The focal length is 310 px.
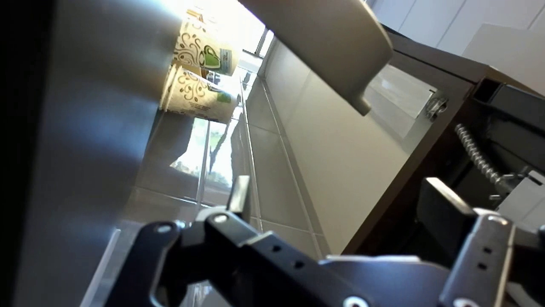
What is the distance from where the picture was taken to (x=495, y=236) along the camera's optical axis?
0.100 metres

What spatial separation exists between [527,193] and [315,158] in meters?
0.467

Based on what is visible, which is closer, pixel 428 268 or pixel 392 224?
pixel 428 268

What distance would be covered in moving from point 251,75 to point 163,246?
54.98 inches

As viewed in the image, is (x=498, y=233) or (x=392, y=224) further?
(x=392, y=224)

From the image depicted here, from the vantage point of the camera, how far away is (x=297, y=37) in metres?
0.125

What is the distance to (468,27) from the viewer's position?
2141 mm

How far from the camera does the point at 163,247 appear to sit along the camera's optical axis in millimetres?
98

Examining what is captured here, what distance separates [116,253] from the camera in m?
0.364

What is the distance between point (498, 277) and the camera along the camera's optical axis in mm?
80

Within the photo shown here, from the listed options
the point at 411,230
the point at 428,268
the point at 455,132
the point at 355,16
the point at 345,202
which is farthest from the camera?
the point at 345,202

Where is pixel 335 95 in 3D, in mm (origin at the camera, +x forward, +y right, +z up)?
(683, 132, 129)

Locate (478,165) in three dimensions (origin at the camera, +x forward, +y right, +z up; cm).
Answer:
(29.4, 19.1, -1.0)

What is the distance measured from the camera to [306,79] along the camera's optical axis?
35.92 inches

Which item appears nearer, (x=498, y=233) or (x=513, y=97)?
(x=498, y=233)

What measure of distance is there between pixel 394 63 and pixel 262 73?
3.587ft

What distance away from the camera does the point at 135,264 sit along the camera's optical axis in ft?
0.296

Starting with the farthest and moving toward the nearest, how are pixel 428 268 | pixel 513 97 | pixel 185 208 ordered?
pixel 185 208 > pixel 513 97 > pixel 428 268

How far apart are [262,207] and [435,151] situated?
0.313 m

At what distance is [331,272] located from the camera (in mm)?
79

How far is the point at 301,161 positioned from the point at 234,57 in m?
0.320

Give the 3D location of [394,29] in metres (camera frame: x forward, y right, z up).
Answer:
(2.974, 1.137, 1.193)

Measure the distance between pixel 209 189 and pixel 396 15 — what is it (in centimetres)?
311.9
